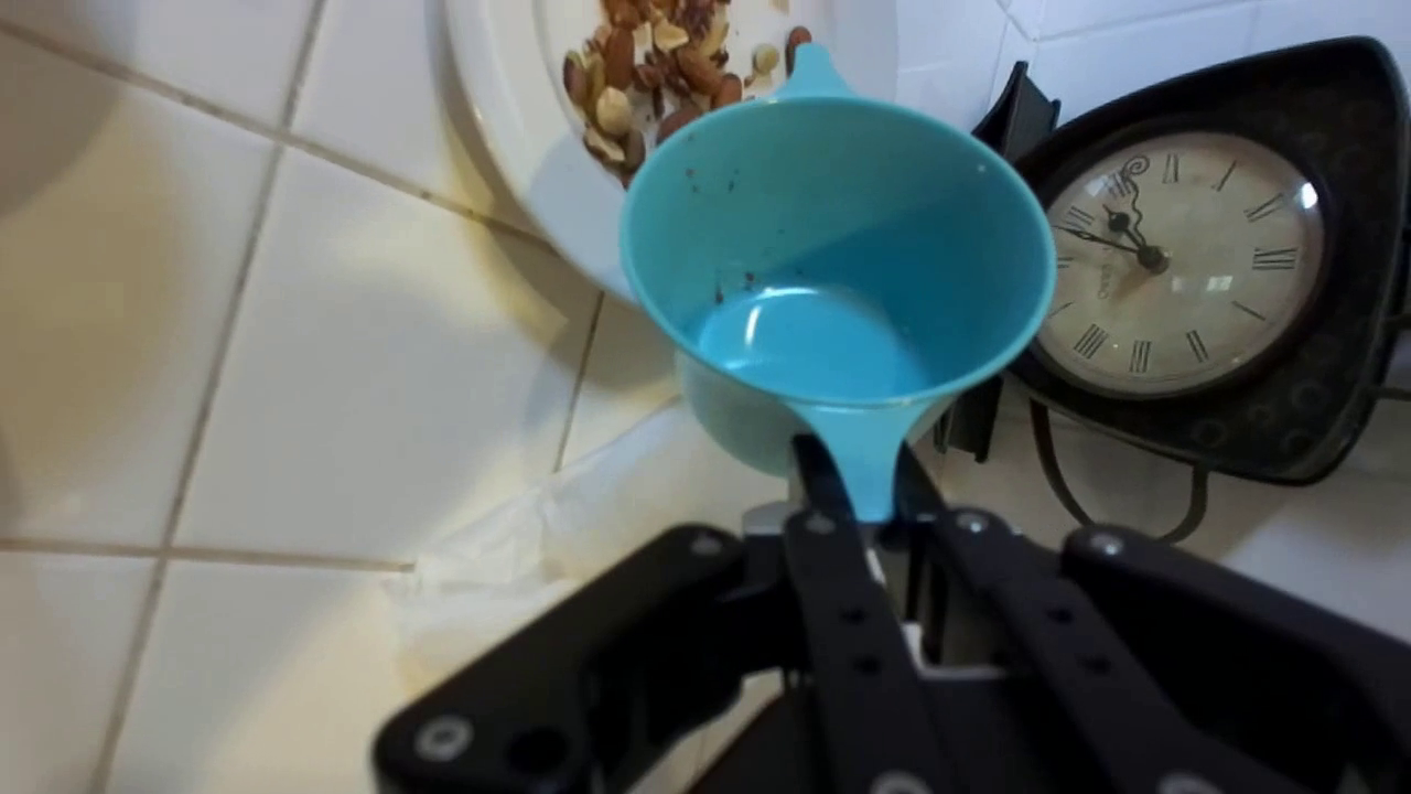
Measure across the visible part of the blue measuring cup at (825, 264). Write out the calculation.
Real span: about 8.9 cm
Opposite edges: (700, 422), (940, 122)
Span in pixels = sqrt((940 - 700)^2 + (422 - 122)^2) = 384 px
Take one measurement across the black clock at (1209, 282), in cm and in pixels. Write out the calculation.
Real span: about 17.6 cm
Opposite edges: (1206, 468), (1214, 67)
Span in pixels = sqrt((1214 - 1206)^2 + (468 - 67)^2) = 401 px
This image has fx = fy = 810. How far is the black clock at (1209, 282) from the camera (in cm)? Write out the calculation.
Depth = focal length * real span / span in pixels = 810 * 17.6 / 401 = 35.6 cm
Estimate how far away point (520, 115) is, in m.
0.25
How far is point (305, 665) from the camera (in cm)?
23.9
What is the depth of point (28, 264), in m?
0.18
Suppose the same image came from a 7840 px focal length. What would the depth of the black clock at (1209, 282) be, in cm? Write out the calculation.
Depth = focal length * real span / span in pixels = 7840 * 17.6 / 401 = 344.1 cm
